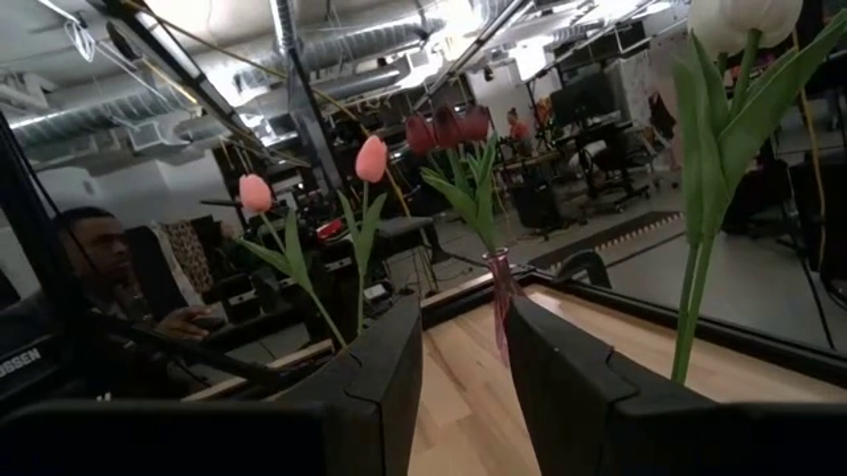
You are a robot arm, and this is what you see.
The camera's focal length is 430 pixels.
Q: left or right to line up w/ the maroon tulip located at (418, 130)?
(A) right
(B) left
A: (B) left
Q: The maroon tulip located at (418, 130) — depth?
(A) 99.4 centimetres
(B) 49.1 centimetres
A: (B) 49.1 centimetres
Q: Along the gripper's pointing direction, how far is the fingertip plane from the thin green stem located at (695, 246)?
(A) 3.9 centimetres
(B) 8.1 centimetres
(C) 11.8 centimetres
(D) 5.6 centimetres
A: (C) 11.8 centimetres
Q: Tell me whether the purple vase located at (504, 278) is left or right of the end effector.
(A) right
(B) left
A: (A) right
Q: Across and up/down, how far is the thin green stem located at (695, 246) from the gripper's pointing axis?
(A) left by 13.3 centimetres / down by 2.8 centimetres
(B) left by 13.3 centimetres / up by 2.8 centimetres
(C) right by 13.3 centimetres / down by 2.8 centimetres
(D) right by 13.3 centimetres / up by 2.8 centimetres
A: (C) right by 13.3 centimetres / down by 2.8 centimetres
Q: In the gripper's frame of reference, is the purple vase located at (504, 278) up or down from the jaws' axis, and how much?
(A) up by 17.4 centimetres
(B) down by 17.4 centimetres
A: (B) down by 17.4 centimetres
